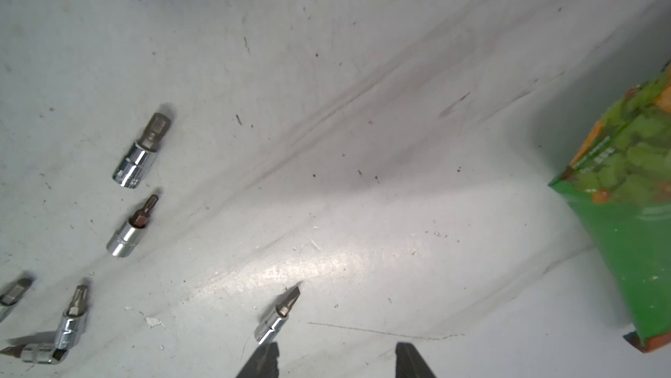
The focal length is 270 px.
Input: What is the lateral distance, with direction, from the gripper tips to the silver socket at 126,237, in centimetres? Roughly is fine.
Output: 11 cm left.
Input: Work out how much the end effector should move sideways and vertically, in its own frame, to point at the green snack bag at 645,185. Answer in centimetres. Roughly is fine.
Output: 13 cm right, 4 cm up.
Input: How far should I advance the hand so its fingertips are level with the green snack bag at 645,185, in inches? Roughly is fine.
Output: 2 in.
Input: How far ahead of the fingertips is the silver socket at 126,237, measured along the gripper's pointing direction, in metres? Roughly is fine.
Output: 0.06 m.
